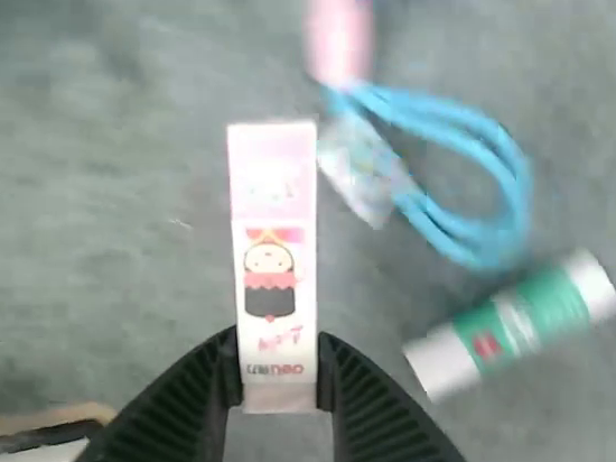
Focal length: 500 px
How broad is the green glue stick (mm)? Roughly is fine. Tell me briefly. Answer: That'd be about 27 millimetres.
Of the small pink eraser and the green glue stick, which one is farther from the camera? Tell me briefly. Answer: My answer is the green glue stick.
Can u tell how long the green glue stick is
Answer in mm. Roughly is fine. Tell me briefly. Answer: I'd guess 83 millimetres.
